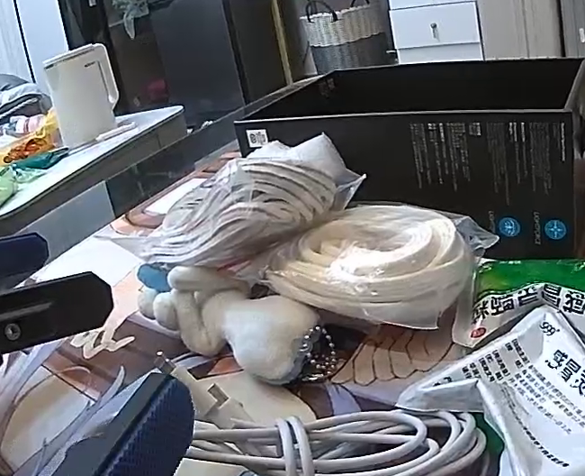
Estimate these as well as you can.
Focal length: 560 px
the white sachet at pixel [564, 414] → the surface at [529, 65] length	9 inches
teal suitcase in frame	nope
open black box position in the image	[440, 141]
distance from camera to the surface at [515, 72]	12 inches
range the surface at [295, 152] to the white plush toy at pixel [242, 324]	3 inches
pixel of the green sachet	[556, 297]
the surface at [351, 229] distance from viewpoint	9 inches
